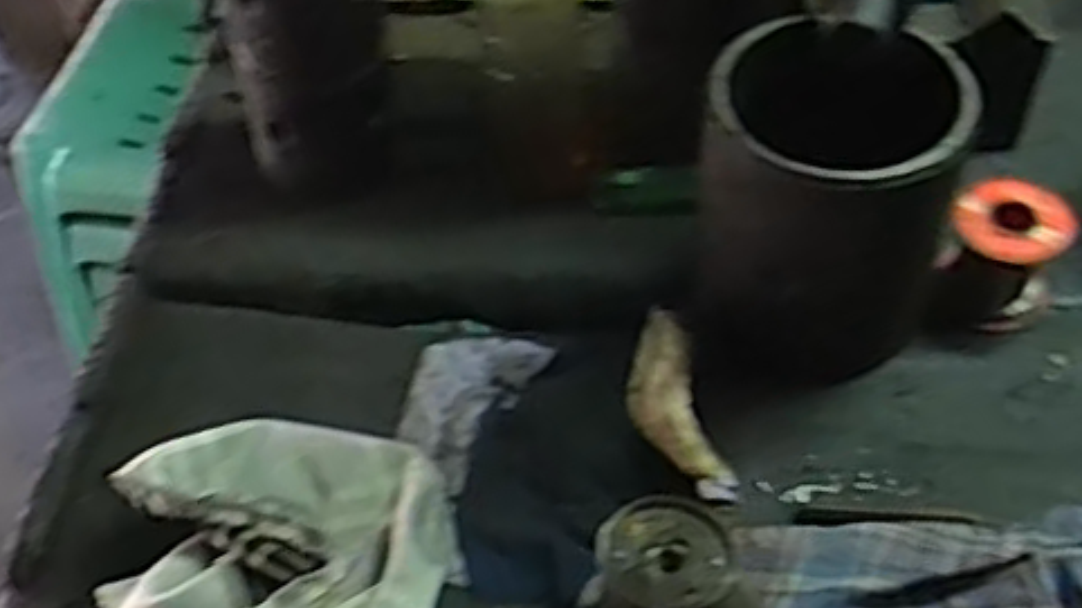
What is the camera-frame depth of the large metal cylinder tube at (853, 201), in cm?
57.1
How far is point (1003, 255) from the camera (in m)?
0.58
